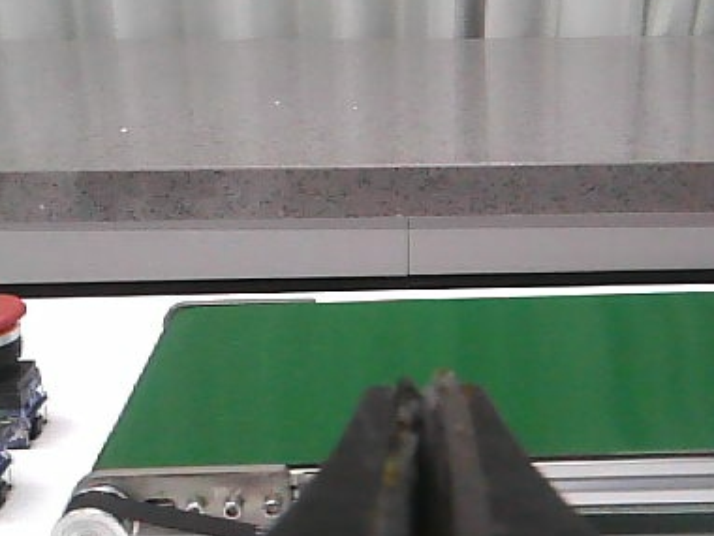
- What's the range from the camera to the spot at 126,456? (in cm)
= 36.6
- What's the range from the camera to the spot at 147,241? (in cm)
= 67.4
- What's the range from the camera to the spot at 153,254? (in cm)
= 67.9
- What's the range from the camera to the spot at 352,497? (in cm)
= 9.0
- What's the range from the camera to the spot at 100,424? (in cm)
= 52.5
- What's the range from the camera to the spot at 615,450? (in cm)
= 35.5
